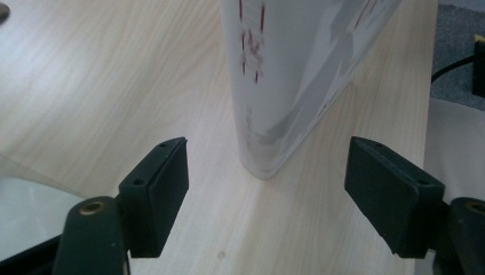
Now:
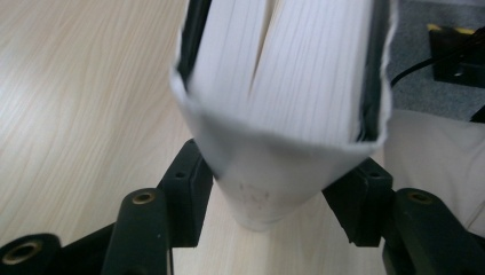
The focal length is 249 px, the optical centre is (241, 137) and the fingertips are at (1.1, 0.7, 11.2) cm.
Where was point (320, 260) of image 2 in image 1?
[346, 218]
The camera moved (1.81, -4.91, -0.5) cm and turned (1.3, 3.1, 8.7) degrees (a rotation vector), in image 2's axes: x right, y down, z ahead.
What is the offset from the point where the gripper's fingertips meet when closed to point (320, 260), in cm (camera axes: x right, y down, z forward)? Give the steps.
In image 1: (346, 218)
Lens distortion: small
Without the rotation = (346, 218) rotated by (-1.3, -3.1, -8.7) degrees = (342, 207)
Disparity in y = 207 - 260 = -53 px
Pixels from centre = 207 - 137 = 70 px
Depth = (focal length × move down - pixels from centre × move ahead) / disparity = (249 × (-4.91) - 70 × (-0.5)) / (-53) = (-1222.59 - (-35)) / (-53) = -1187.59 / (-53) = 22.4 cm
Right of the camera ≈ 7.2 cm
Down from the camera ≈ 11.3 cm
Offset = (right, down, depth) - fingertips = (7.2, 11.3, 22.4) - (1.1, 0.7, 11.2) = (6.1, 10.6, 11.2) cm
Between the fingers? no
